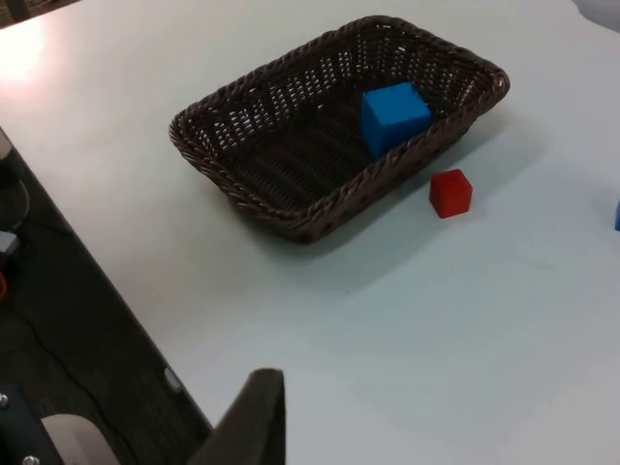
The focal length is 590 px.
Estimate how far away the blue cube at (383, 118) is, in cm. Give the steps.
Physical size ≈ 6.5 cm
Opposite edges: (361, 132), (420, 96)
Size in pixels = √((420 − 361)² + (132 − 96)²) = 69 px
Distance = focal length × physical size ÷ size in pixels = 590 × 6.5 ÷ 69 = 55.6 cm
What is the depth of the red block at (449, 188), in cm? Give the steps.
Physical size ≈ 3.9 cm
Opposite edges: (445, 171), (456, 214)
Size in pixels = √((456 − 445)² + (214 − 171)²) = 44 px
Distance = focal length × physical size ÷ size in pixels = 590 × 3.9 ÷ 44 = 52.3 cm
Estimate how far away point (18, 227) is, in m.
1.583
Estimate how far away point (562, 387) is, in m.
0.421
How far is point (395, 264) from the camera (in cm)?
50.3
